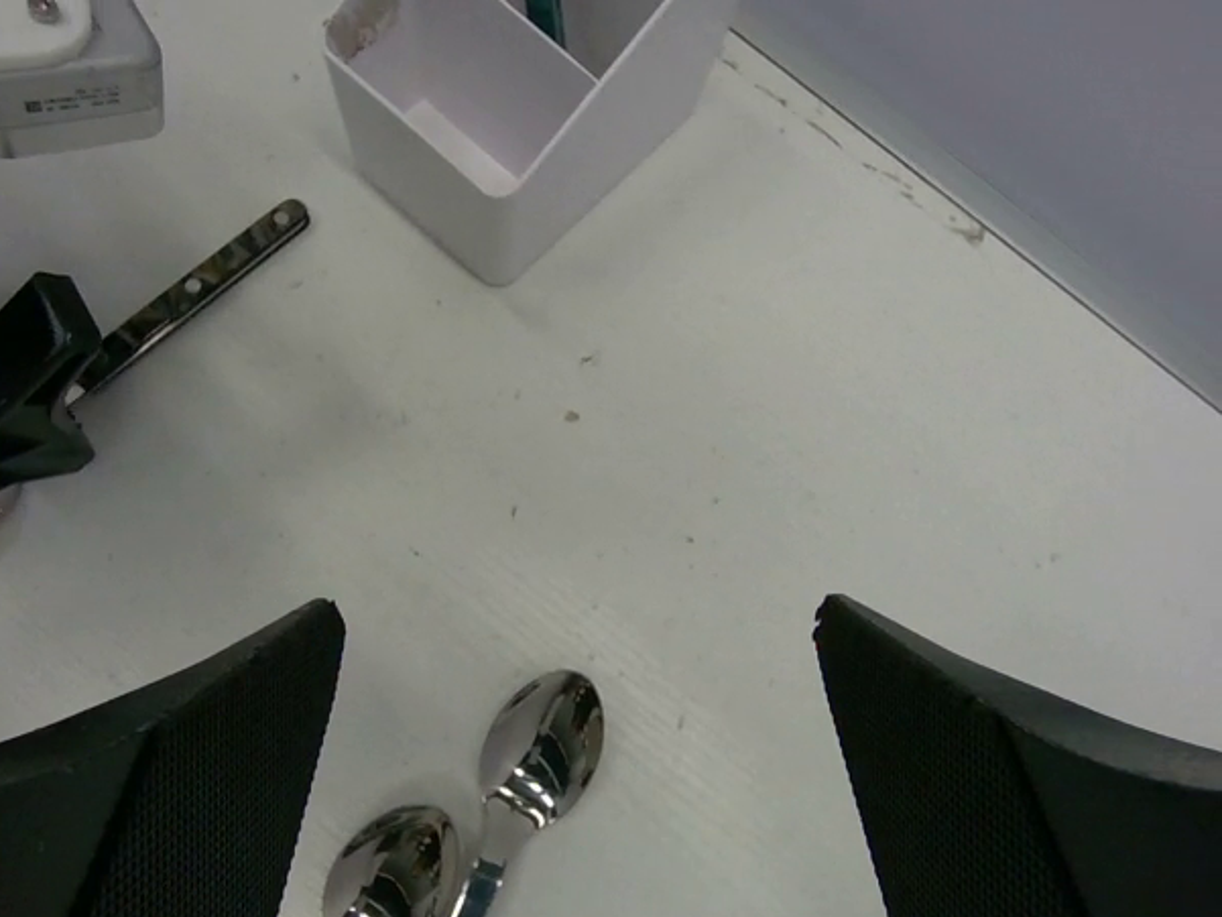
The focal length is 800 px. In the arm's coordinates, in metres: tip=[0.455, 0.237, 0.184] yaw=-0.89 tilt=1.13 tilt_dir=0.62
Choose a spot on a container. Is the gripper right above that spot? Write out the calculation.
Container: pixel (513, 112)
Going straight down, the gripper lands at: (532, 651)
Error right in the picture ≈ -0.013 m
Error up in the picture ≈ 0.208 m
Picture right, in the arm's axes = (cos(yaw), sin(yaw)) = (cos(-0.89), sin(-0.89)) = (0.629, -0.777)
Picture up, in the arm's axes = (-sin(yaw), cos(yaw)) = (0.777, 0.629)
Move = error right × picture right + error up × picture up = -0.013 × (0.629, -0.777) + 0.208 × (0.777, 0.629) = (0.153, 0.141) m
New position = tip + move = (0.455, 0.237) + (0.153, 0.141) = (0.608, 0.378) m
Distance to move = √(0.153² + 0.141²) = 0.208 m
Lined up (within 0.02 m)? 0.208 ≥ 0.02, so no
